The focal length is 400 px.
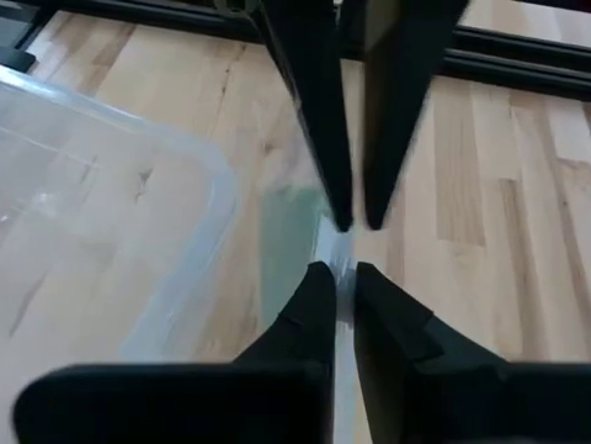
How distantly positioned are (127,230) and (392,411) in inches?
12.20

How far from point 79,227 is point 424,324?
13.10 inches

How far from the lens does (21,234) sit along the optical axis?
328 millimetres

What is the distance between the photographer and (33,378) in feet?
0.90

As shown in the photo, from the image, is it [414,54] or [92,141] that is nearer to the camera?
[414,54]

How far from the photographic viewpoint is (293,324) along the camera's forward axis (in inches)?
2.78

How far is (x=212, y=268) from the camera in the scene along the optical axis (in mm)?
323

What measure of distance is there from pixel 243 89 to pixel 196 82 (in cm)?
5.1

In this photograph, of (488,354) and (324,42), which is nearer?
(488,354)

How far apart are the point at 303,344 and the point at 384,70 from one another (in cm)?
6.7

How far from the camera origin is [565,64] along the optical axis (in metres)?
0.47

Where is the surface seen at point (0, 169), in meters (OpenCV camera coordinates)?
(-0.263, -0.047, 0.359)

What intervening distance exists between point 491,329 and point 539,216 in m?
0.13

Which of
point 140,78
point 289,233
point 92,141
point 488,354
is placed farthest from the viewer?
point 140,78

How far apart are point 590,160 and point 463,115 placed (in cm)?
13.8

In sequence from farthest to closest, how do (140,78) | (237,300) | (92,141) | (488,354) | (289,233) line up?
(140,78) > (92,141) > (289,233) > (237,300) > (488,354)

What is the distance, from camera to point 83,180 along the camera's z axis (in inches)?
14.12

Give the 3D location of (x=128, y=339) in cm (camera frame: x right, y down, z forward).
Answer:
(-12.0, 8.5, 29.1)

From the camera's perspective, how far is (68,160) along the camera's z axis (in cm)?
36.8

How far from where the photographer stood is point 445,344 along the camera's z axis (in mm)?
64

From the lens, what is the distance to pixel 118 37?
18.11 inches

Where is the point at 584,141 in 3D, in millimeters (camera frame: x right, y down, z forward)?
(314, -88, 424)

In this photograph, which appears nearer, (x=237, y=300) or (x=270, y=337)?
(x=270, y=337)
